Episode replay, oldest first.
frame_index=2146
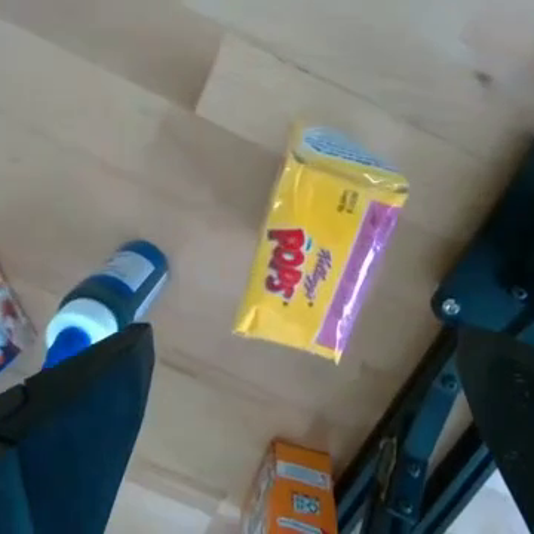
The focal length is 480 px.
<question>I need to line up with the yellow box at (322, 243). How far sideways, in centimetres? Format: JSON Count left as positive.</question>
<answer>{"left_cm": -0.8}</answer>
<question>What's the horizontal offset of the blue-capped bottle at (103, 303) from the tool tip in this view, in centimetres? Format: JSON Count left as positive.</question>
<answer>{"left_cm": 8.3}</answer>
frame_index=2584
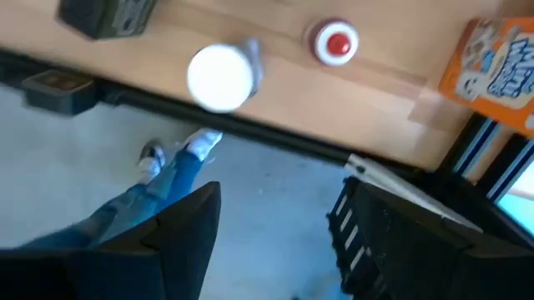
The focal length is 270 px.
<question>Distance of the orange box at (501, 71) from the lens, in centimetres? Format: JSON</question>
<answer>{"answer_cm": 21.1}</answer>
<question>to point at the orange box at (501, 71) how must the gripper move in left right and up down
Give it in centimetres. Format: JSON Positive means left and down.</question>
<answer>{"left_cm": -17.4, "down_cm": -3.8}</answer>
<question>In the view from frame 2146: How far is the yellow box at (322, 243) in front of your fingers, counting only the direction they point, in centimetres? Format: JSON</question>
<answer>{"answer_cm": 5.1}</answer>
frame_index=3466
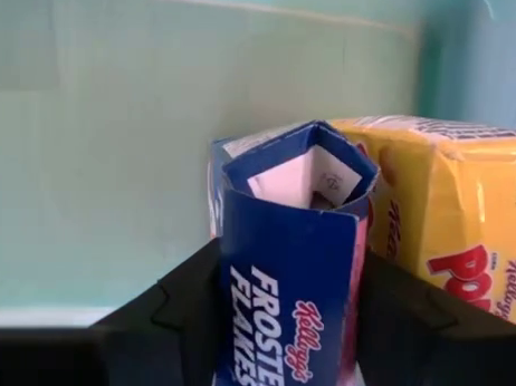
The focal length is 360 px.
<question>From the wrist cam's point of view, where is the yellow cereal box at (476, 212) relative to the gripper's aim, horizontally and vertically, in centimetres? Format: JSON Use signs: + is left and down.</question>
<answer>{"left_cm": -4.0, "down_cm": -2.3}</answer>
